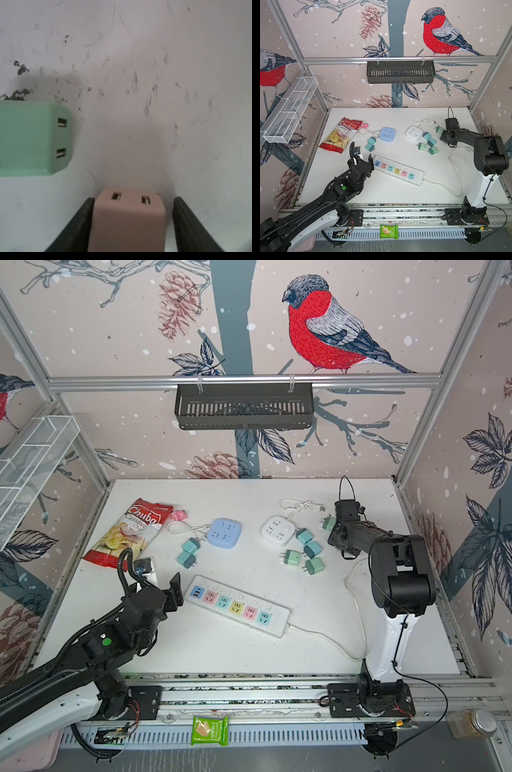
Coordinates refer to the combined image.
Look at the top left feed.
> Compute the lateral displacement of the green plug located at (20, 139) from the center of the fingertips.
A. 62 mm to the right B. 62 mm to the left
B.
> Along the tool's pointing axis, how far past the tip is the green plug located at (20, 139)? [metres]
0.005 m
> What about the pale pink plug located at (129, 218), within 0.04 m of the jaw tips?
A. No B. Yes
B.
